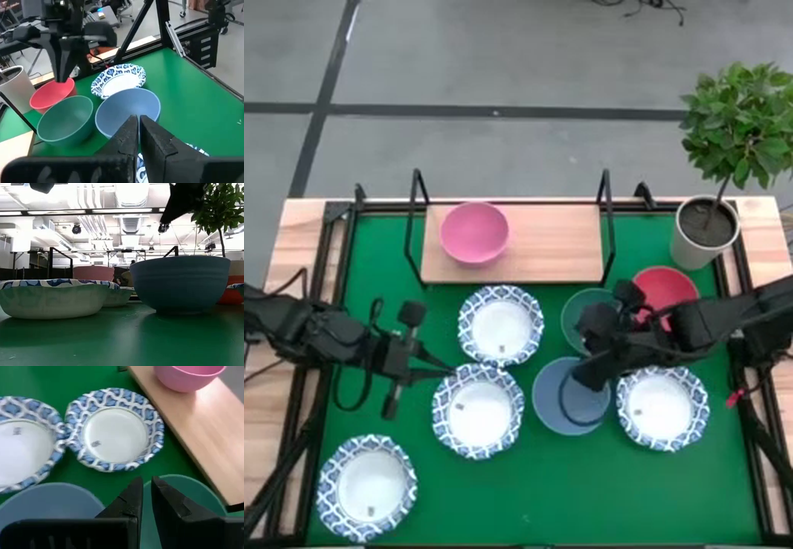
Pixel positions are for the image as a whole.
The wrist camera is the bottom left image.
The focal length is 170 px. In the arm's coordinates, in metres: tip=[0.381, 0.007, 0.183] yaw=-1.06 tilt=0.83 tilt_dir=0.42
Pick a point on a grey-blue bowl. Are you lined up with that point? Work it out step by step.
Grey-blue bowl: pixel (39, 513)
Spot straight below the gripper: (130, 518)
Error right in the image ≈ -0.132 m
Error up in the image ≈ 0.000 m
Image right, in the arm's axes = (cos(yaw), sin(yaw)) = (cos(-1.06), sin(-1.06)) = (0.489, -0.872)
Image up, in the arm's axes = (-sin(yaw), cos(yaw)) = (0.872, 0.489)
Move = error right × image right + error up × image up = -0.132 × (0.489, -0.872) + 0.000 × (0.872, 0.489) = (-0.065, 0.115) m
New position = tip + move = (0.381, 0.007) + (-0.065, 0.115) = (0.316, 0.122) m
Distance to move = √((-0.065)² + 0.115²) = 0.132 m
Lined up (within 0.02 m)? 0.132 ≥ 0.02, so no
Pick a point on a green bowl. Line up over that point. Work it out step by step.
Green bowl: pixel (196, 490)
Spot straight below the gripper: (130, 518)
Error right in the image ≈ 0.096 m
Error up in the image ≈ 0.034 m
Image right, in the arm's axes = (cos(yaw), sin(yaw)) = (cos(-1.06), sin(-1.06)) = (0.489, -0.872)
Image up, in the arm's axes = (-sin(yaw), cos(yaw)) = (0.872, 0.489)
Move = error right × image right + error up × image up = 0.096 × (0.489, -0.872) + 0.034 × (0.872, 0.489) = (0.077, -0.067) m
New position = tip + move = (0.381, 0.007) + (0.077, -0.067) = (0.458, -0.060) m
Distance to move = √(0.077² + (-0.067)²) = 0.102 m
Already lined up (within 0.02 m)? 0.102 ≥ 0.02, so no
